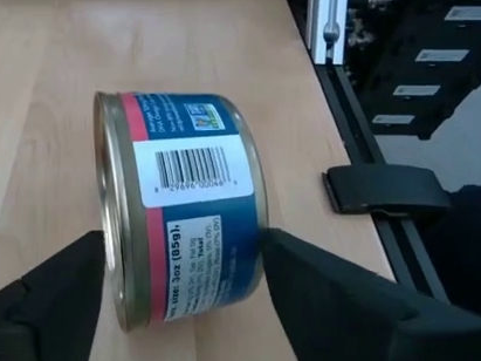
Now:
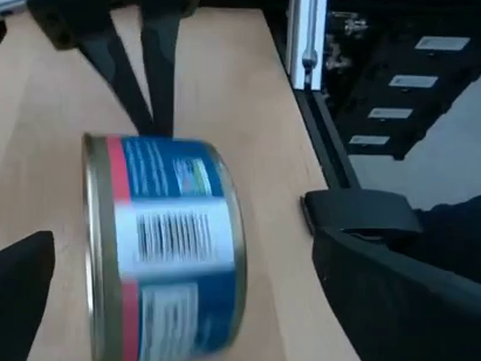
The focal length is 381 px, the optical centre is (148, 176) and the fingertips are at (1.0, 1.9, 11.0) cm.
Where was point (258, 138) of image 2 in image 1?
[278, 112]
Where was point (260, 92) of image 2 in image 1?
[279, 66]
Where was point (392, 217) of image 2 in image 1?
[419, 192]
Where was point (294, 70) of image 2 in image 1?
[314, 45]
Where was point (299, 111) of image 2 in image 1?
[320, 87]
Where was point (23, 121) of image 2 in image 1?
[39, 100]
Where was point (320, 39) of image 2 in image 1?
[342, 11]
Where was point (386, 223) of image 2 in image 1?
[413, 198]
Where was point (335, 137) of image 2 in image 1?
[358, 112]
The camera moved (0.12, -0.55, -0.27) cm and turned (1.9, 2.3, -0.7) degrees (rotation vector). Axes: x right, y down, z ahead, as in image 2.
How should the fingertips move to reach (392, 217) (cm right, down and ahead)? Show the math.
Same point in image 1: (419, 192)
Lens distortion: small
Without the rotation = (419, 192) rotated by (-1.9, -2.3, 0.7) degrees = (397, 207)
Disparity in y = 207 - 217 = -10 px
Pixels from centre = 207 - 176 = 31 px
Depth = (focal length * move down - pixels from centre * move ahead) / disparity = (381 * (-0.55) - 31 * (-0.27)) / (-10) = (-209.55 - (-8.37)) / (-10) = -201.18 / (-10) = 20.1 cm
Right of the camera ~ 13.0 cm
Down from the camera ~ 2.2 cm
Offset = (right, down, depth) - fingertips = (13.0, 2.2, 20.1) - (1.0, 1.9, 11.0) = (12.0, 0.3, 9.1) cm
Is that point where the fingertips would close? no
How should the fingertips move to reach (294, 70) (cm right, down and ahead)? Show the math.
Same point in image 1: (314, 45)
Lens distortion: small
Without the rotation = (314, 45) rotated by (-1.9, -2.3, 0.7) degrees = (296, 63)
Disparity in y = 63 - 70 = -7 px, too small to triangulate
Estimated depth ~ 27.0 cm
Right of the camera = (x - centre x) * depth / focal length = (294 - 148) * 27.0 / 381 = 10.3 cm
Down from the camera = (y - centre y) * depth / focal length = (70 - 176) * 27.0 / 381 = -7.5 cm
Offset = (right, down, depth) - fingertips = (10.3, -7.5, 27.0) - (1.0, 1.9, 11.0) = (9.3, -9.4, 16.0) cm
Is that point where the fingertips would close? no
